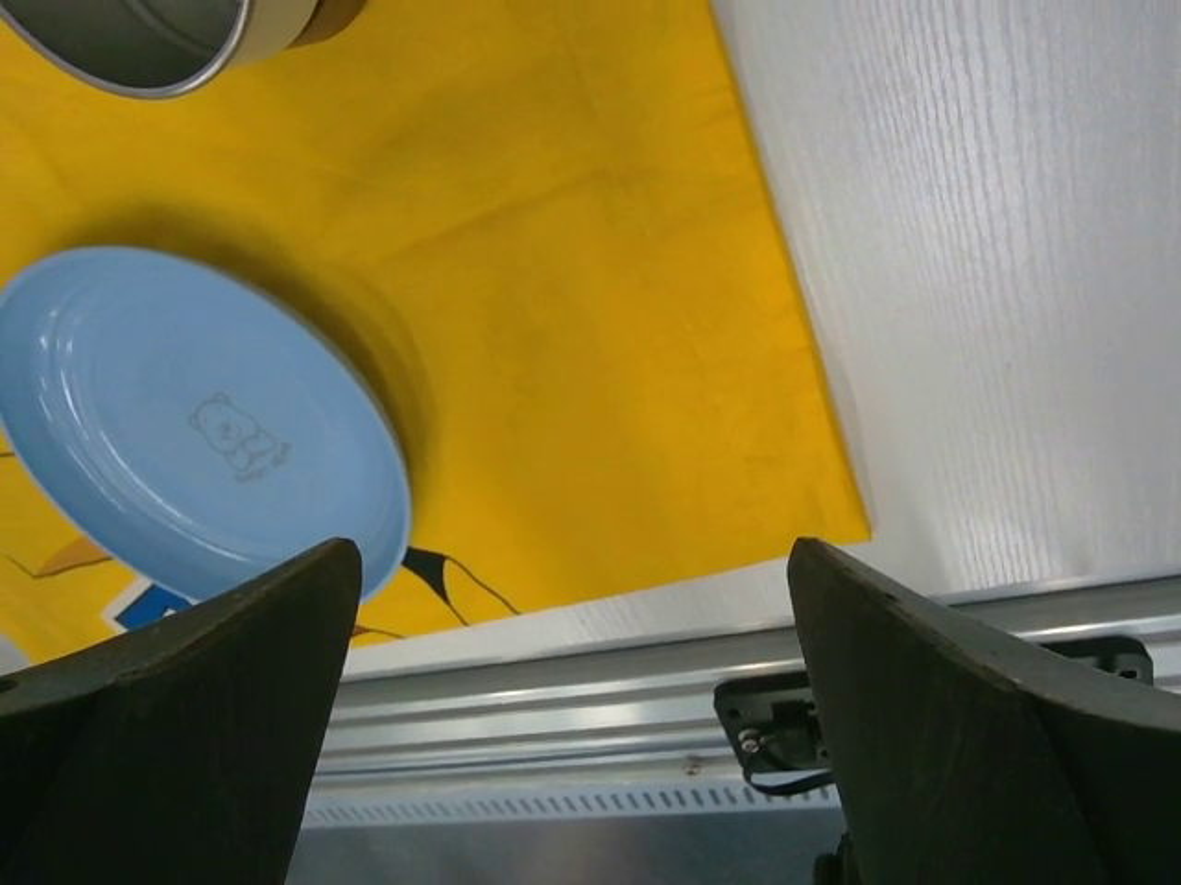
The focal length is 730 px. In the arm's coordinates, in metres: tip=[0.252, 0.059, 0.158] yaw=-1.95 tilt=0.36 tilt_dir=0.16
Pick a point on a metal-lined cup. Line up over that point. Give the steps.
Metal-lined cup: at (133, 47)
Where the gripper would land: (651, 300)
Error right in the image ≈ -0.138 m
Error up in the image ≈ 0.084 m
Image right, in the arm's axes = (cos(yaw), sin(yaw)) = (cos(-1.95), sin(-1.95)) = (-0.370, -0.929)
Image up, in the arm's axes = (-sin(yaw), cos(yaw)) = (0.929, -0.370)
Move = error right × image right + error up × image up = -0.138 × (-0.370, -0.929) + 0.084 × (0.929, -0.370) = (0.129, 0.097) m
New position = tip + move = (0.252, 0.059) + (0.129, 0.097) = (0.381, 0.156) m
Length of the move = √(0.129² + 0.097²) = 0.161 m
Lined up before moving (within 0.02 m)? 0.161 ≥ 0.02, so no
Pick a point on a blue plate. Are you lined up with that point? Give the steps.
Blue plate: at (181, 415)
Where the gripper would land: (651, 300)
Error right in the image ≈ -0.219 m
Error up in the image ≈ -0.074 m
Image right, in the arm's axes = (cos(yaw), sin(yaw)) = (cos(-1.95), sin(-1.95)) = (-0.370, -0.929)
Image up, in the arm's axes = (-sin(yaw), cos(yaw)) = (0.929, -0.370)
Move = error right × image right + error up × image up = -0.219 × (-0.370, -0.929) + (-0.074) × (0.929, -0.370) = (0.012, 0.231) m
New position = tip + move = (0.252, 0.059) + (0.012, 0.231) = (0.264, 0.290) m
Length of the move = √(0.012² + 0.231²) = 0.231 m
Lined up (within 0.02 m)? 0.231 ≥ 0.02, so no
